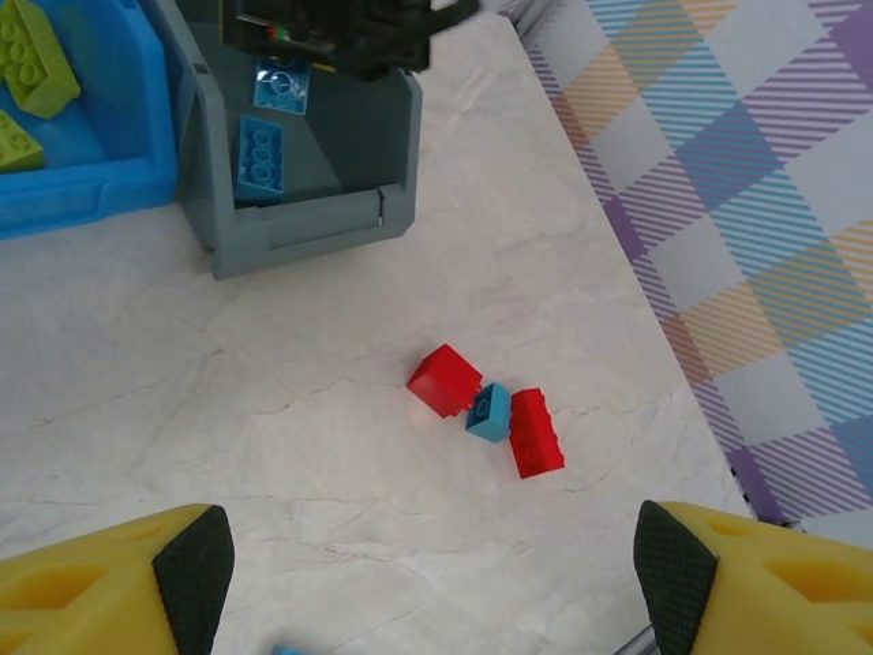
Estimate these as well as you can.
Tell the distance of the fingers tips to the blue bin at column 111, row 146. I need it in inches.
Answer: 13.8 in
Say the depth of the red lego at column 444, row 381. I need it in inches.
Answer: 14.9 in
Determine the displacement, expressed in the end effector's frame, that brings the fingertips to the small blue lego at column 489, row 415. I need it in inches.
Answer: right by 1.7 in, then down by 6.1 in, then forward by 10.0 in
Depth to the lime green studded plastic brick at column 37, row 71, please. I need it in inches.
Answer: 12.4 in
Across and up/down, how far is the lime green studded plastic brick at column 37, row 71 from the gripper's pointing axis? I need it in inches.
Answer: left by 9.2 in, then up by 2.8 in
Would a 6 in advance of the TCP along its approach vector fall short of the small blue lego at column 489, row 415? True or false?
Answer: true
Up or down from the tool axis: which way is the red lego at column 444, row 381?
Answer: down
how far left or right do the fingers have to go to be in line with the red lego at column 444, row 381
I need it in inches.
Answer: right by 0.4 in
